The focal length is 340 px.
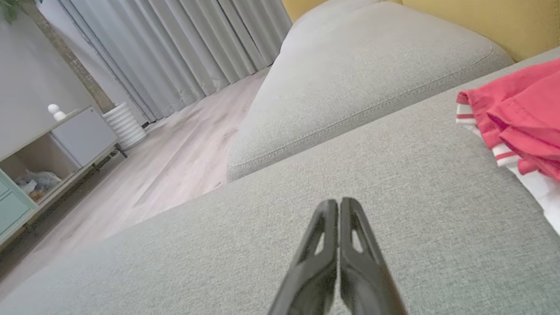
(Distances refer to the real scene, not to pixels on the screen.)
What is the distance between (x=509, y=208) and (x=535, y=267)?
0.044m

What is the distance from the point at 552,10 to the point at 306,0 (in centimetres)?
242.6

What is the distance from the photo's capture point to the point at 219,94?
11.875 feet

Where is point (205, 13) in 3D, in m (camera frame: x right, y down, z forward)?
(-0.701, -1.387, 3.582)

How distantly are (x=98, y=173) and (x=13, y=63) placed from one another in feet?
3.290

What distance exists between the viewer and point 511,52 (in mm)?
546

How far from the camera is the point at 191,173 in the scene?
1899 millimetres

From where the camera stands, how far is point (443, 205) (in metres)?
0.214

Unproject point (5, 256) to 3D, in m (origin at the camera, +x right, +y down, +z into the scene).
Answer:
(-1.673, 0.614, 2.300)

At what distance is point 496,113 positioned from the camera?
19.7cm

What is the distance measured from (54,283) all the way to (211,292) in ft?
1.065

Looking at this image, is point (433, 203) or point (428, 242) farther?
point (433, 203)

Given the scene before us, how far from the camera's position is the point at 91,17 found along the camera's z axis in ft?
12.150

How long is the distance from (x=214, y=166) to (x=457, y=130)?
1608mm

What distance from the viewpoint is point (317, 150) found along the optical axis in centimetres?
42.2

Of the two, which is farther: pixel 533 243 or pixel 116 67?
pixel 116 67

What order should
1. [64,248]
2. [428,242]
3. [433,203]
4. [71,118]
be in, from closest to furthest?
[428,242]
[433,203]
[64,248]
[71,118]

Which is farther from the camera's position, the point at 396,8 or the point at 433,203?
the point at 396,8

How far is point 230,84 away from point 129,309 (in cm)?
366.9

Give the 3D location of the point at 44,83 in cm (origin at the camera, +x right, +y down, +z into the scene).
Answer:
(-186.9, -58.5, 308.2)

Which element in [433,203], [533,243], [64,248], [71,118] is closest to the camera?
[533,243]

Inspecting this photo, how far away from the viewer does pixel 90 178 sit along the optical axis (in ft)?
10.256

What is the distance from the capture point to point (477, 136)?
25.9cm
